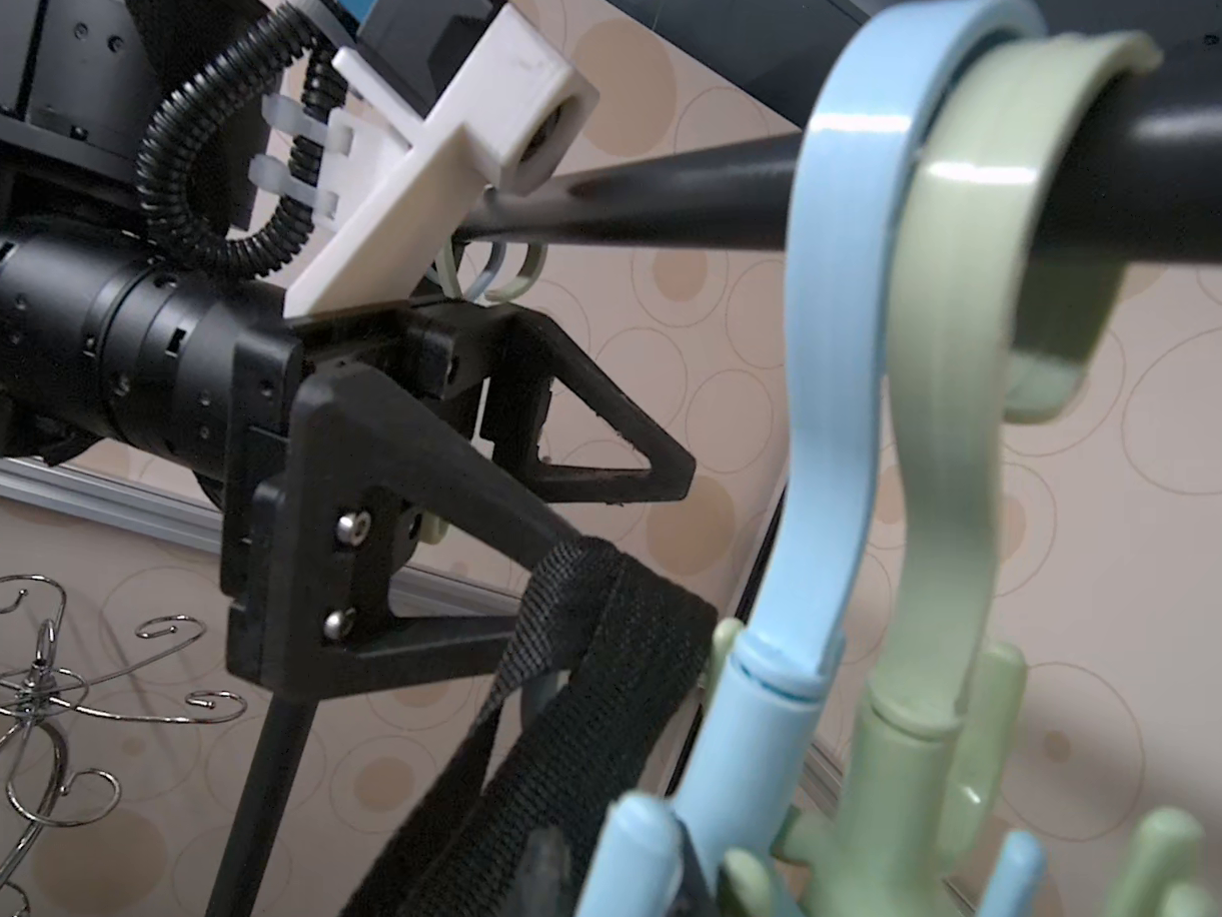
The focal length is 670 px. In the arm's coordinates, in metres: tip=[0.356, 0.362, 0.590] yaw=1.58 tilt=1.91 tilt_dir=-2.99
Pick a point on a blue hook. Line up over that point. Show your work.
Blue hook: at (835, 401)
Spot straight below the gripper: (612, 862)
Error right in the image ≈ -0.001 m
Error up in the image ≈ -0.017 m, ignoring height (the point only appears above the landing spot because of the viewpoint)
Image right, in the arm's axes = (cos(yaw), sin(yaw)) = (cos(1.58), sin(1.58)) = (-0.009, 1.000)
Image up, in the arm's axes = (-sin(yaw), cos(yaw)) = (-1.000, -0.009)
Move = error right · image right + error up · image up = -0.001 · (-0.009, 1.000) + (-0.017) · (-1.000, -0.009) = (0.017, -0.001) m
Goal = tip + move = (0.356, 0.362) + (0.017, -0.001) = (0.373, 0.361) m
Length of the move = √(0.017² + (-0.001)²) = 0.017 m
Lined up before moving (within 0.02 m)? 0.017 < 0.02, so yes
